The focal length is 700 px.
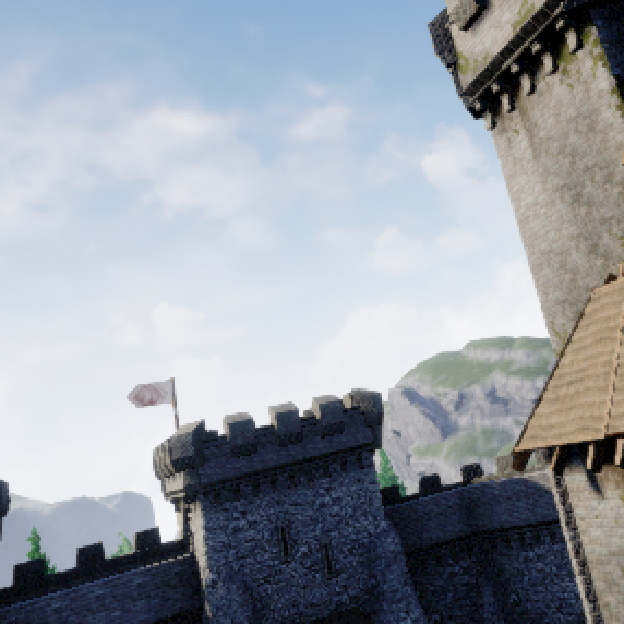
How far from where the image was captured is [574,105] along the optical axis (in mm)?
18132

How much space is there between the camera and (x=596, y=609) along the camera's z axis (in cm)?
1606

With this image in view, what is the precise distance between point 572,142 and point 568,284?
4.17 meters

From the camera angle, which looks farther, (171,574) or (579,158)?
(171,574)

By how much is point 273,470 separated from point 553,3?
2977 cm

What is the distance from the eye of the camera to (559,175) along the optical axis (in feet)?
63.2

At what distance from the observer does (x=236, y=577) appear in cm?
3942

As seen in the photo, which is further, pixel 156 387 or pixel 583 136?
pixel 156 387

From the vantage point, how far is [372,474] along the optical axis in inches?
1672

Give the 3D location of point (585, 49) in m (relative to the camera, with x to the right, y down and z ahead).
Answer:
(7.51, -7.22, 17.32)

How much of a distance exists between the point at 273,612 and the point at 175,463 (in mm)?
9013

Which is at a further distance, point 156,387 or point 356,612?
point 156,387

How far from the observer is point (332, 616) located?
40071mm

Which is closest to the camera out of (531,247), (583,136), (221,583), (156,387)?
(583,136)

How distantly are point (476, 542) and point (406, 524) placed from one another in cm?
451

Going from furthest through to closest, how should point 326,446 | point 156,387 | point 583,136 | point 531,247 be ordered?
point 156,387, point 326,446, point 531,247, point 583,136

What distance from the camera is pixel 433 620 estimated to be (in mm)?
43652

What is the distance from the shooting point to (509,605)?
142ft

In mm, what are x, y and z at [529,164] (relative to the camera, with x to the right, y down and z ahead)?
(6816, -4631, 20570)

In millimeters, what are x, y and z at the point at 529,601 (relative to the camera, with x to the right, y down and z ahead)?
(12928, 16301, 42267)

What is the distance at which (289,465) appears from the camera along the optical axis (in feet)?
134

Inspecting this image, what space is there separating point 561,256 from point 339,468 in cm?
2508

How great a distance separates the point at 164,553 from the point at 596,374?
35050mm
